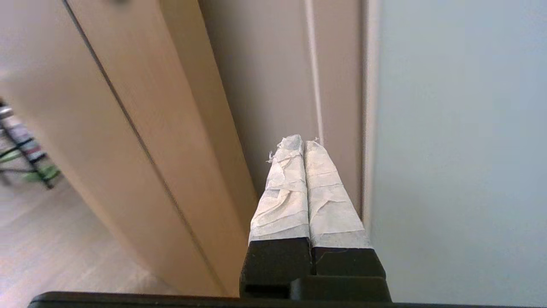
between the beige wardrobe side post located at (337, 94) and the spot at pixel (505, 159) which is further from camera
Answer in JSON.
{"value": "beige wardrobe side post located at (337, 94)"}
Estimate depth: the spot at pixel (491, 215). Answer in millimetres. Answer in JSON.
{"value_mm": 331}
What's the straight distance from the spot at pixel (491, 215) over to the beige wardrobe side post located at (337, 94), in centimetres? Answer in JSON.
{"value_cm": 24}
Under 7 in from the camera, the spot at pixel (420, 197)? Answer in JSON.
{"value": false}
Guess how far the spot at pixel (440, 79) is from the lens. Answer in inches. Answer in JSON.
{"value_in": 11}
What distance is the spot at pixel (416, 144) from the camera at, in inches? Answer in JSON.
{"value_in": 13}
